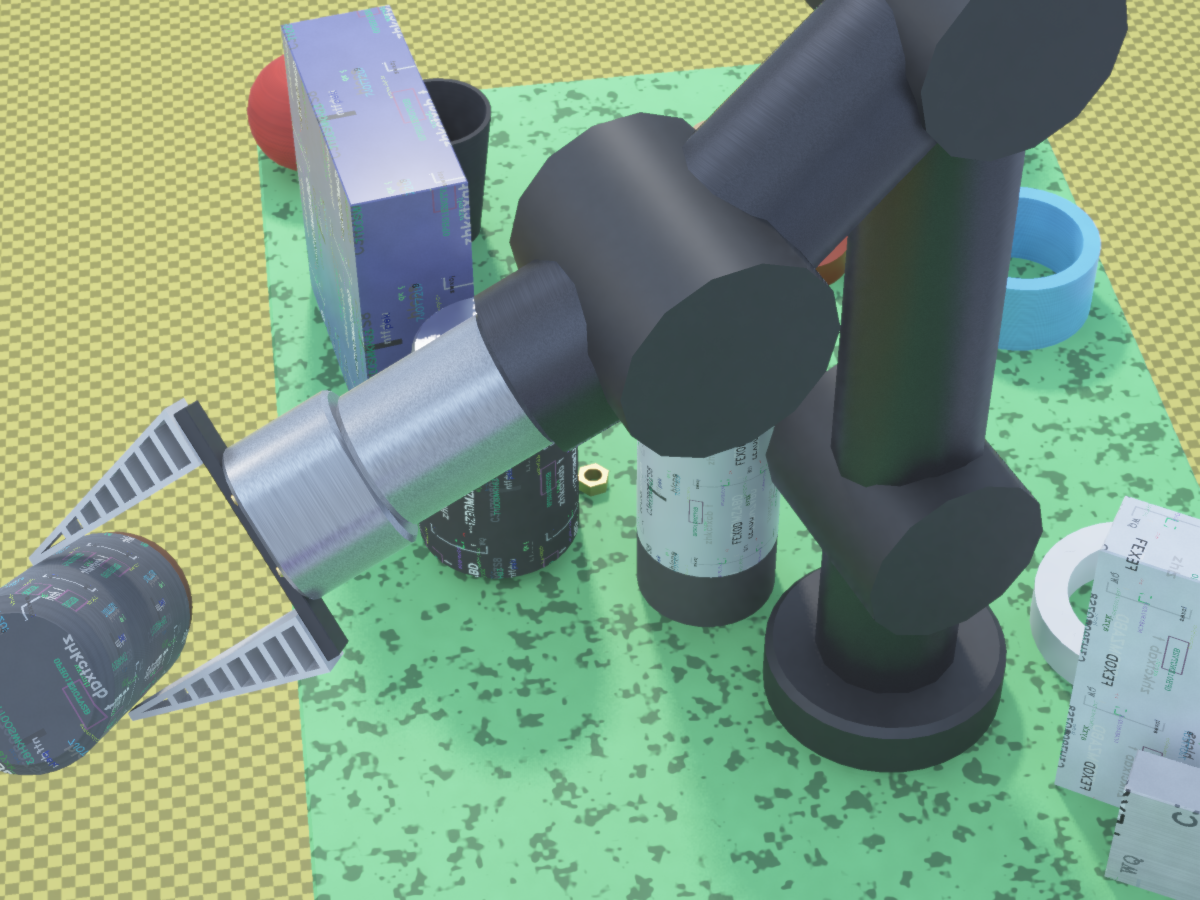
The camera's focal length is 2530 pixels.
What is the direct line distance between the box at pixel x=374, y=188 and the nut at pixel x=593, y=474? Answer: 0.22 meters.
What is the direct line distance between the jar at pixel x=85, y=645 and point x=1135, y=0? Answer: 2.28 meters.
What is the direct line distance between point x=699, y=306 and point x=852, y=742? Answer: 0.40 meters.
What is the direct line distance between point x=553, y=375 and point x=1044, y=13? Answer: 0.24 meters.
What is the direct line distance between point x=837, y=580 and point x=1123, y=697? Answer: 0.15 meters.
I want the depth gap: how far behind the jar at pixel x=85, y=645 is the box at pixel x=374, y=188? Answer: 0.35 meters.
depth from camera for point x=553, y=375 Answer: 0.97 meters.
Okay, point x=1135, y=0 versus point x=852, y=742: which one's closer to the camera? Answer: Point x=852, y=742.
